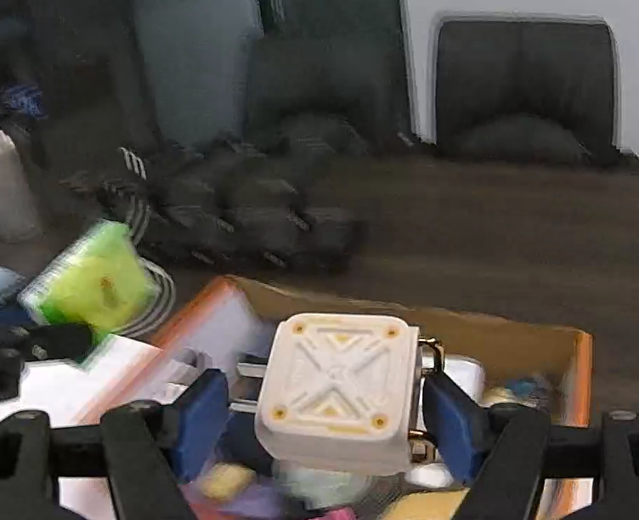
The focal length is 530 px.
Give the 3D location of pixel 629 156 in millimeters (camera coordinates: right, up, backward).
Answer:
(707, 236, -1037)

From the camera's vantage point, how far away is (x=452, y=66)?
1.208m

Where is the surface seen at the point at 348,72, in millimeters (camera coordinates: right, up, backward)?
(78, 509, -1368)

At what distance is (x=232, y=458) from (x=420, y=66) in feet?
8.681

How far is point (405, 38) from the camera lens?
2604 millimetres

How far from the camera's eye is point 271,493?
34.4 centimetres

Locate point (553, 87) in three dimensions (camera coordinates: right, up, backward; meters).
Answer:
(0.562, 0.416, -1.131)

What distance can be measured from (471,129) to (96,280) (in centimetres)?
116.4

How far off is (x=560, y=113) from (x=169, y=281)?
0.991m

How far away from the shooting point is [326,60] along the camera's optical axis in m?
1.387

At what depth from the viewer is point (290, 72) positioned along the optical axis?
4.682 ft

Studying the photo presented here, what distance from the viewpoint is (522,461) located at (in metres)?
0.075

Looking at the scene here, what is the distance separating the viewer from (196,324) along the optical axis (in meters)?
0.448

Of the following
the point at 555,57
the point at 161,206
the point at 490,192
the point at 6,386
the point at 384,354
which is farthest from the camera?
the point at 555,57

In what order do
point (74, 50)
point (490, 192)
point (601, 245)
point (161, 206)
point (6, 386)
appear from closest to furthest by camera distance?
point (6, 386) < point (601, 245) < point (161, 206) < point (490, 192) < point (74, 50)

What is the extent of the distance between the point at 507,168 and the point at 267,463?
648mm

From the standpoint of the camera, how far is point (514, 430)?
8.6cm

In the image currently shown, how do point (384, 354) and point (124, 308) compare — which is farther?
point (124, 308)

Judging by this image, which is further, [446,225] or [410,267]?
[446,225]

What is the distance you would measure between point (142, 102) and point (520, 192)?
3.431 meters

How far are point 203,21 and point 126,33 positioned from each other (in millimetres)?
703

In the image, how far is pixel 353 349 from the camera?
0.424 feet

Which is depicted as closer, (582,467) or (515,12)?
(582,467)
